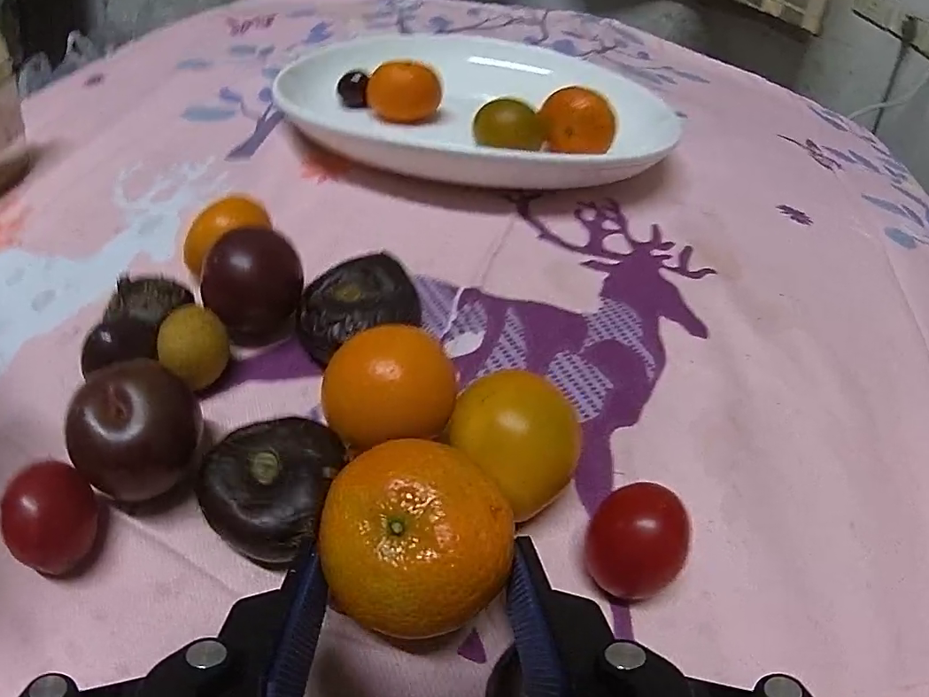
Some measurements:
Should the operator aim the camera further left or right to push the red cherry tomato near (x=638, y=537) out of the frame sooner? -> left
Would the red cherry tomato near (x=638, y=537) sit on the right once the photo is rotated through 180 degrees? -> no
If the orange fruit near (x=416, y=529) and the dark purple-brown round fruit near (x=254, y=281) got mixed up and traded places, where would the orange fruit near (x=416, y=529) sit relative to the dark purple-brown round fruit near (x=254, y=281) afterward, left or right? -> left
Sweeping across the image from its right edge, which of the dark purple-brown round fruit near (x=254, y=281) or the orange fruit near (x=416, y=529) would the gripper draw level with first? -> the orange fruit
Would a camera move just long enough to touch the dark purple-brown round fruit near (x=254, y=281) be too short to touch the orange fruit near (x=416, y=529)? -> no
